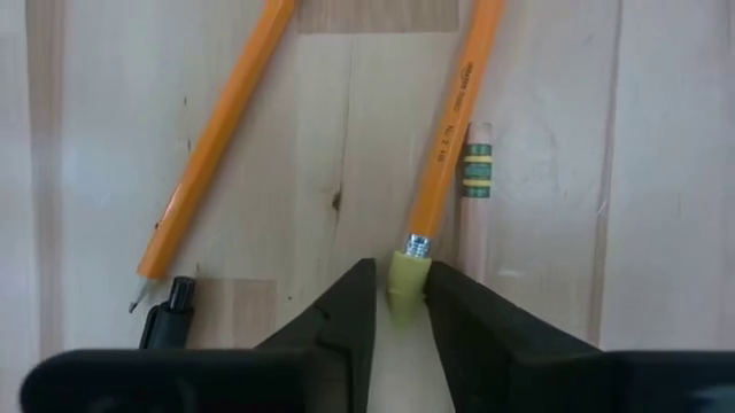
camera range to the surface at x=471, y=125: 10 centimetres
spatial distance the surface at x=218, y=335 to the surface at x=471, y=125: 9 centimetres
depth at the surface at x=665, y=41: 10 centimetres
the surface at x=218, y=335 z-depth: 11 centimetres
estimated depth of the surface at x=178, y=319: 10 centimetres
